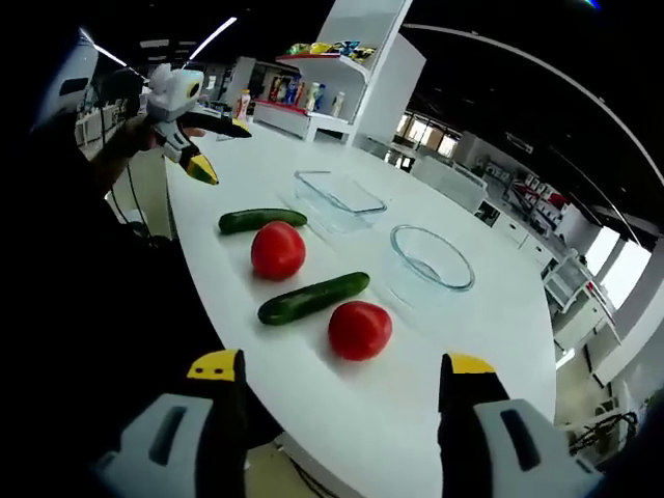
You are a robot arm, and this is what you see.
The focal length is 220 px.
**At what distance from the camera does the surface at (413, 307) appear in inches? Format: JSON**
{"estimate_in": 12.7}

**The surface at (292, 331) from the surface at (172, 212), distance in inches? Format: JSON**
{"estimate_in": 12.4}

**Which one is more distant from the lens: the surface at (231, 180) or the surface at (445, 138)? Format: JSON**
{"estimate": "surface at (445, 138)"}

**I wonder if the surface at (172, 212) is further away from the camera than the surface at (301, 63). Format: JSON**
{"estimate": false}

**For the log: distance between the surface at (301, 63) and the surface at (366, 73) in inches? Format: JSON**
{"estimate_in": 19.3}

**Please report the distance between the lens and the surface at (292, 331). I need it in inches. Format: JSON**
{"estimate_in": 9.0}

